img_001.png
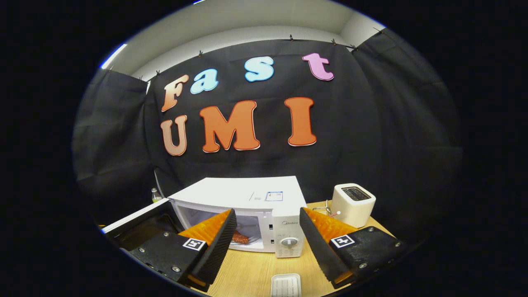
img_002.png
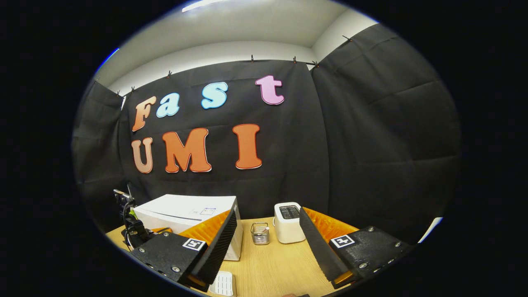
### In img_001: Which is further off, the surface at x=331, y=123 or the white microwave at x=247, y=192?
the surface at x=331, y=123

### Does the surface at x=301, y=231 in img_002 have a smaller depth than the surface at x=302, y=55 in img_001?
yes

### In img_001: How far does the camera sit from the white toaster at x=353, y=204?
327 millimetres

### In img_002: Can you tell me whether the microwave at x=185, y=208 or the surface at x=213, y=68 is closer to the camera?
the microwave at x=185, y=208

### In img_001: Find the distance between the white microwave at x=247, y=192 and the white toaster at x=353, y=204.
341 millimetres

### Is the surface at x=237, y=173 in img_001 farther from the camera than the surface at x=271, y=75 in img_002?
no

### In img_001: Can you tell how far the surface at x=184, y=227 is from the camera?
315 millimetres

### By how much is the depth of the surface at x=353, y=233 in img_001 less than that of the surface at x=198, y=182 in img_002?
660 millimetres

